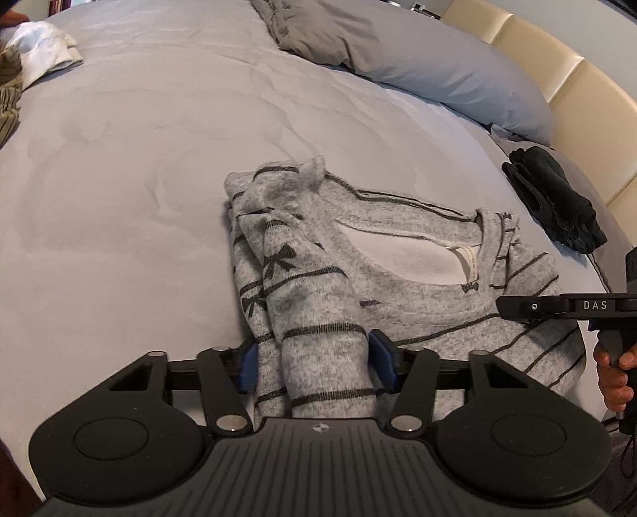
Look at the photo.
**Where in the image do you see a black folded garment, and how far from the camera (in cm)?**
column 553, row 199, 42 centimetres

**Let me check the distance from the spot at pixel column 223, row 131 to the grey bed sheet at column 139, row 159. [cm] No need to be exact.**
9 centimetres

**Camera-wise, the grey knit sweater at column 418, row 298 or the spot at pixel column 256, row 36, which is closer?**
The grey knit sweater at column 418, row 298

**does the spot at pixel column 268, row 23 sit closer to the lens than the spot at pixel column 361, row 257 does
Reply YES or NO.**
NO

**how far away is the spot at pixel column 294, row 114 from the spot at pixel column 359, row 152
[cm] No need to be exact.**
9 centimetres

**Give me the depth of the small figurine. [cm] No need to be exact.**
I don't see a small figurine.

